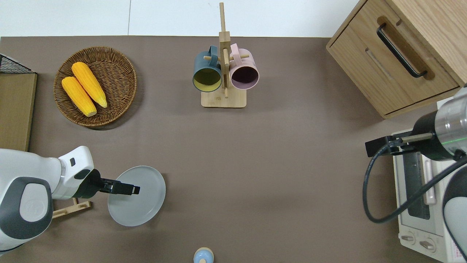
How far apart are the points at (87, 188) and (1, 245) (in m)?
0.18
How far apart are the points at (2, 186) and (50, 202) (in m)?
0.08
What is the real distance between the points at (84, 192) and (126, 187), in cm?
10.0
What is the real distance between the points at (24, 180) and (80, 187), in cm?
13.1
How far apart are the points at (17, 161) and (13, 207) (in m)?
0.09
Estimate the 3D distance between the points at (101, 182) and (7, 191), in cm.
19.8
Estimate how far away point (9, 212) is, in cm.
41.8
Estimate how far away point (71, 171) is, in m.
0.54
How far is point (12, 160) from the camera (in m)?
0.46
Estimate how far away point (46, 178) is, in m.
0.50
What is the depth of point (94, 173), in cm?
61.2
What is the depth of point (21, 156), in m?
0.48
